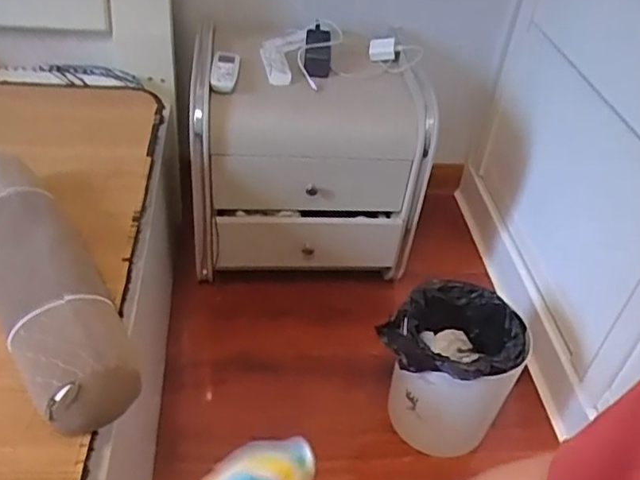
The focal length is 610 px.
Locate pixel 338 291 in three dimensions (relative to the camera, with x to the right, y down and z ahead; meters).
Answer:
(0.043, 0.121, 1.452)

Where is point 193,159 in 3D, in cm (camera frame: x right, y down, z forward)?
(-25.8, -16.4, 125.1)

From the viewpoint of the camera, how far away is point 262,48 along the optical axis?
4.780ft

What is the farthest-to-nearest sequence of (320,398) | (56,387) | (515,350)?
1. (320,398)
2. (515,350)
3. (56,387)

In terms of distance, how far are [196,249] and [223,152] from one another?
25.6cm

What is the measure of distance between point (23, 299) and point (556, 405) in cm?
95.5

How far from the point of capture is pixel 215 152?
4.107ft

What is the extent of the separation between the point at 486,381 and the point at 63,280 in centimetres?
63.7

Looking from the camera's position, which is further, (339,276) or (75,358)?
(339,276)

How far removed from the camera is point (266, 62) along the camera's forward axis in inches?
55.15

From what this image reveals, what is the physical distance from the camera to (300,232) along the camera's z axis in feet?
4.390

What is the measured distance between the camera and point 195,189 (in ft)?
4.208

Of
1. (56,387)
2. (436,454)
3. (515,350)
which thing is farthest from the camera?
(436,454)

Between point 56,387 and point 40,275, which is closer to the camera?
point 56,387

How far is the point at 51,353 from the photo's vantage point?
656 mm

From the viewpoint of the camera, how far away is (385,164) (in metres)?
1.275

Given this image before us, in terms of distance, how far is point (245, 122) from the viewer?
4.064ft

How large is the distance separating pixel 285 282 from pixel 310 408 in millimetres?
300

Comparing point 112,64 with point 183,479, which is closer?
point 183,479

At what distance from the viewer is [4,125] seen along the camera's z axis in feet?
4.195

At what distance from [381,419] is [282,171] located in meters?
0.573

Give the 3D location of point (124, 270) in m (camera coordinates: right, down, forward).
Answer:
(-0.285, 0.045, 0.893)

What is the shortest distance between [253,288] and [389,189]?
404 mm
